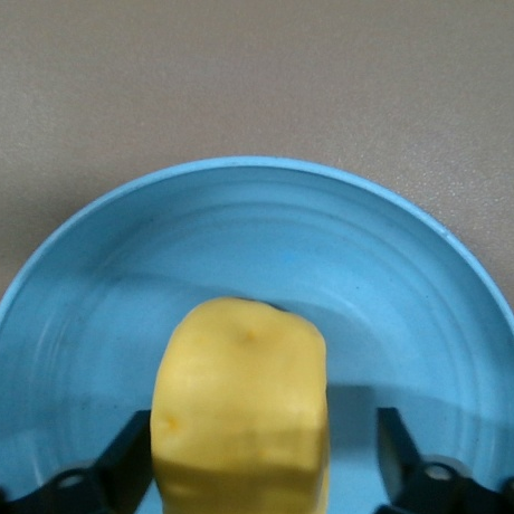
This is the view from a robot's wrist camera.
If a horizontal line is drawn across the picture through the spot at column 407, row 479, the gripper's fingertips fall above it.
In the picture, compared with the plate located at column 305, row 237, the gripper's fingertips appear lower.
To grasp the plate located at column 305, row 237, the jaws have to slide right.
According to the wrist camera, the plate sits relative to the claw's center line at 72 millimeters up.
